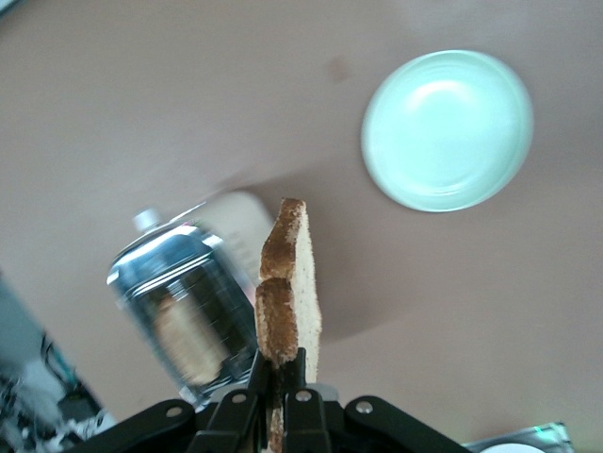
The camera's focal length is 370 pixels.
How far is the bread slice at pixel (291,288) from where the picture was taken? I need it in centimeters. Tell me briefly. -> The range from the camera to the bread slice at pixel (291,288) is 15.7 cm.
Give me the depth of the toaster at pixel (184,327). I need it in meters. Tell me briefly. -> Looking through the camera, the toaster at pixel (184,327) is about 0.392 m away.
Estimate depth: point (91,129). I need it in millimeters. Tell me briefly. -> Looking through the camera, point (91,129) is about 547 mm away.
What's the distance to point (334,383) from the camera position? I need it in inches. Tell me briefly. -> Point (334,383) sits 24.7 in from the camera.
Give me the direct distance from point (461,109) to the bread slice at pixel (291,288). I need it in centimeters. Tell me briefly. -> distance from point (461,109) to the bread slice at pixel (291,288) is roughly 41.2 cm
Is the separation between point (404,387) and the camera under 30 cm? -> nope
